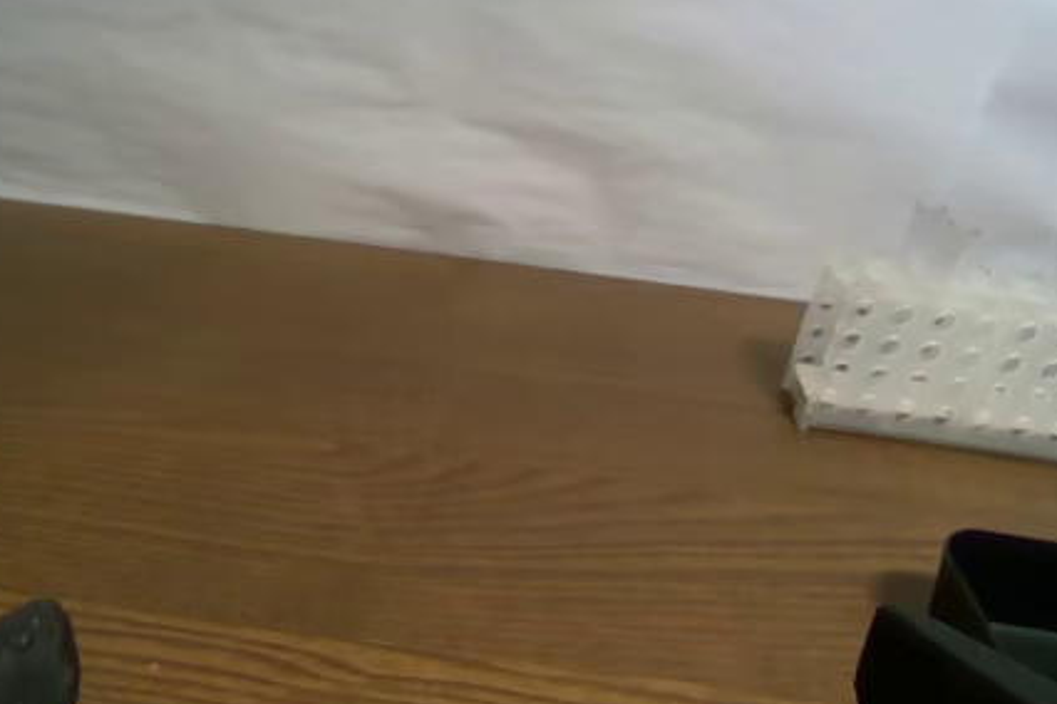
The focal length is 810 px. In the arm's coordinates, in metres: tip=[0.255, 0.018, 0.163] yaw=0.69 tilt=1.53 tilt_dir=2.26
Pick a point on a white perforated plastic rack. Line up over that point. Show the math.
White perforated plastic rack: pixel (951, 355)
Where the gripper would land: below the image
Offset right in the image ~ 0.272 m
Offset up in the image ~ 0.327 m
Image right, in the arm's axes = (cos(yaw), sin(yaw)) = (cos(0.69), sin(0.69)) = (0.771, 0.637)
Image up, in the arm's axes = (-sin(yaw), cos(yaw)) = (-0.637, 0.771)
Move = offset right * image right + offset up * image up = 0.272 * (0.771, 0.637) + 0.327 * (-0.637, 0.771) = (0.001, 0.425) m
New position = tip + move = (0.255, 0.018) + (0.001, 0.425) = (0.256, 0.443) m
Distance to move = sqrt(0.001**2 + 0.425**2) = 0.425 m
Lined up before the move (within 0.02 m)? 0.425 >= 0.02, so no
